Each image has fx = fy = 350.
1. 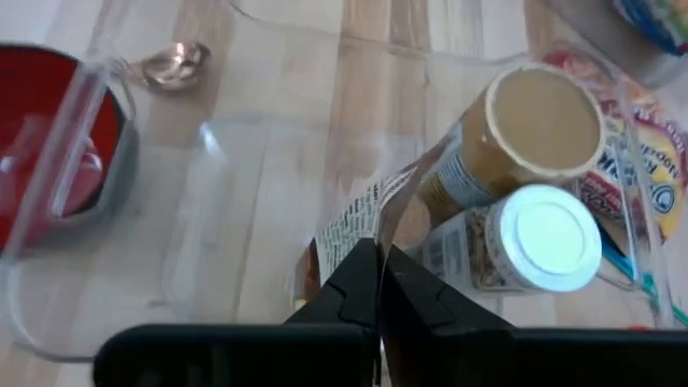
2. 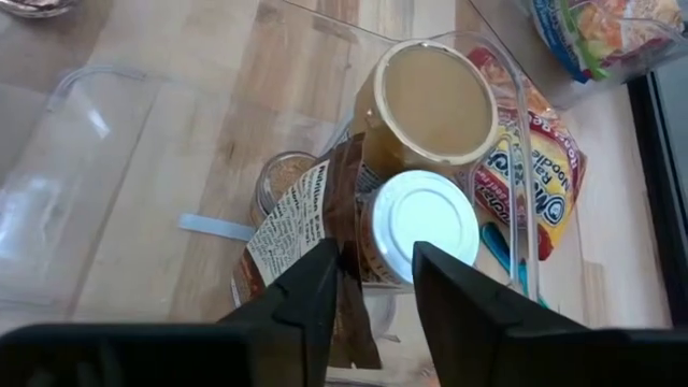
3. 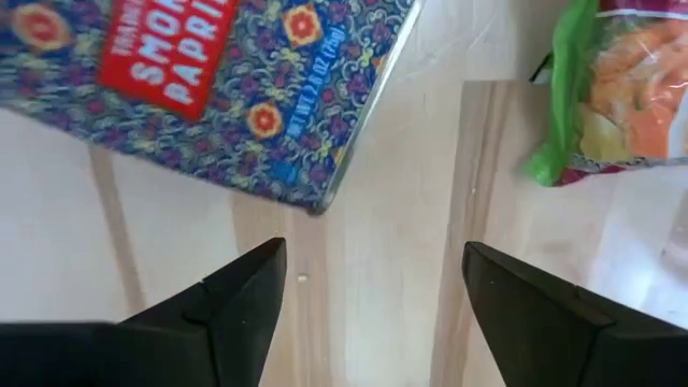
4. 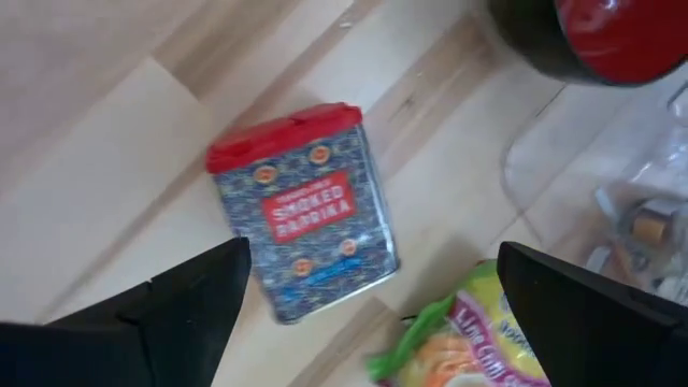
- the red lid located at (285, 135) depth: 5.3 inches.
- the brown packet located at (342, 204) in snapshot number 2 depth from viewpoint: 4.6 inches.
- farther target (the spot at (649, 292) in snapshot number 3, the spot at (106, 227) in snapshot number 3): The spot at (649, 292) in snapshot number 3.
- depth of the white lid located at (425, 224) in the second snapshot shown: 5.1 inches.
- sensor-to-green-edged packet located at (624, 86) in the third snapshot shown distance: 4.4 inches.
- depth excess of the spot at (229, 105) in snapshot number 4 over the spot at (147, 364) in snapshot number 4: 4.2 inches.
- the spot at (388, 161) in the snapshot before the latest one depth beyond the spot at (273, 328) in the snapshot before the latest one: 1.7 inches.
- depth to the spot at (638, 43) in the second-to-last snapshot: 4.2 inches.
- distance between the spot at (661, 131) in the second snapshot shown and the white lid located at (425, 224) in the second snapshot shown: 15.3 inches.
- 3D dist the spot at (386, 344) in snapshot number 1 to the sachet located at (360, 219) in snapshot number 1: 2.0 inches.
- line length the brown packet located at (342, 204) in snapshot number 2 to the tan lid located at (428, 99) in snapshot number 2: 2.5 inches.
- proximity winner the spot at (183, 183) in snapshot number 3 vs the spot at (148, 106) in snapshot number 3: The spot at (148, 106) in snapshot number 3.
